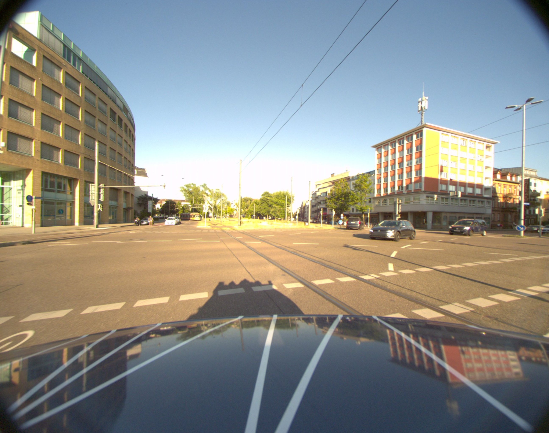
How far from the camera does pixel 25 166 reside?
2164 cm

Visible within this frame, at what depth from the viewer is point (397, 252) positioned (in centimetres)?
938

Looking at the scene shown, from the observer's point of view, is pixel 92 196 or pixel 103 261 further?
pixel 92 196

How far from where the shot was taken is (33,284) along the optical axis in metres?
4.78

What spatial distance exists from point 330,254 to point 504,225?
72.5m

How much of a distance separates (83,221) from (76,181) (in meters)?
5.81

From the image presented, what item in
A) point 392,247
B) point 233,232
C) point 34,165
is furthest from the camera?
point 34,165

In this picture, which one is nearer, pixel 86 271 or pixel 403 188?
pixel 86 271

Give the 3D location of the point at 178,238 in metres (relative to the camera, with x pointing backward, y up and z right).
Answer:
(-14.39, -1.48, -7.22)

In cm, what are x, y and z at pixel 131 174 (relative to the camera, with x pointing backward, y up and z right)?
(-4383, 1004, -3286)

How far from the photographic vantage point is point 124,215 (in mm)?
42545

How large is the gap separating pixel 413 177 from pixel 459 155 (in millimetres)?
13477

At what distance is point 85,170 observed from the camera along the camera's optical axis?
29209 millimetres

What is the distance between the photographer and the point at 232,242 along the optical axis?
41.7 feet

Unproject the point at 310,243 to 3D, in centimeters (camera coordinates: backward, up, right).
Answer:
(-1249, -160, 227)

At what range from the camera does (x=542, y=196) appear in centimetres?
5977

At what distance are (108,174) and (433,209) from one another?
2546 inches

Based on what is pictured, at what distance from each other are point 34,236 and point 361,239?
2594 centimetres

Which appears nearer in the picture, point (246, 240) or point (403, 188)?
point (246, 240)

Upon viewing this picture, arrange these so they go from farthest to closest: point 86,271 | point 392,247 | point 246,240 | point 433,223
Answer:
point 433,223, point 246,240, point 392,247, point 86,271

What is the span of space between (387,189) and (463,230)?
1328 inches

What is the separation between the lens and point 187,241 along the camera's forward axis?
12.6m

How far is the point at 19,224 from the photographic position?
23.8m
